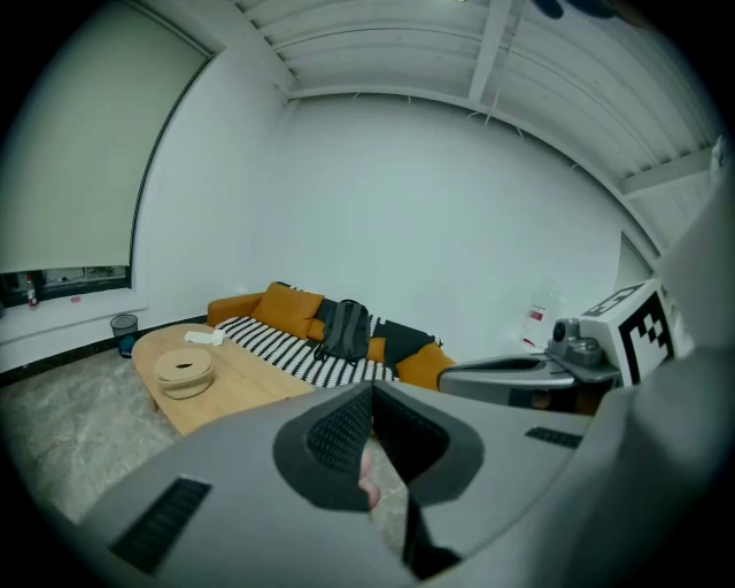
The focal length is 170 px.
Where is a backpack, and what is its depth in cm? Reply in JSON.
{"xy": [346, 327], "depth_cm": 120.3}
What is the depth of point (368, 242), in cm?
133.9
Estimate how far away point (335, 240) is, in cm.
139.2
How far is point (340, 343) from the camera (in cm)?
112.2
